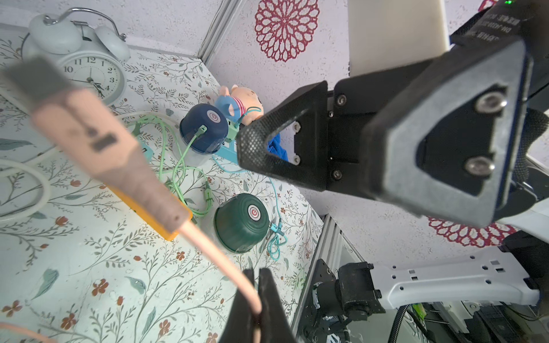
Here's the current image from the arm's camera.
the dark green grinder grasp width (centimetres) = 8.9
the dark green grinder at [241, 218]–the alarm clock at [88, 53] distance (centimetres) = 29.5
